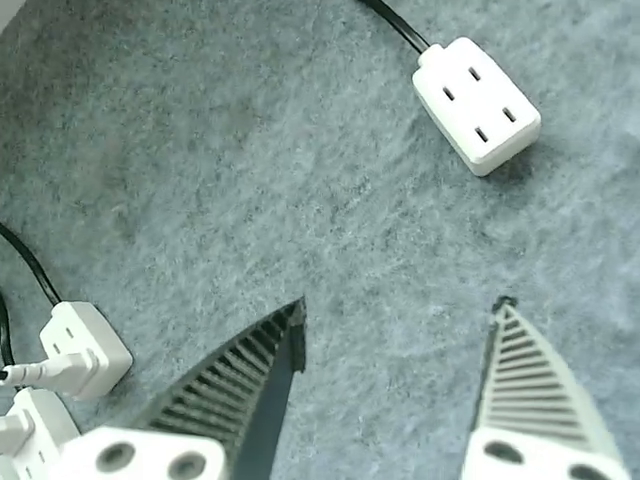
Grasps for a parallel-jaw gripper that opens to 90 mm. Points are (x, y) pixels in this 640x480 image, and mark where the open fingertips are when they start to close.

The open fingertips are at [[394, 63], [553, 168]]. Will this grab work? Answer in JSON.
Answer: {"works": true}

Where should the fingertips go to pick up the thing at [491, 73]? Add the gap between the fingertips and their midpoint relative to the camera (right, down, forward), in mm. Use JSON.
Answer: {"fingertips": [[415, 143], [525, 66]], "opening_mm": 52, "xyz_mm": [63, -56, 191]}

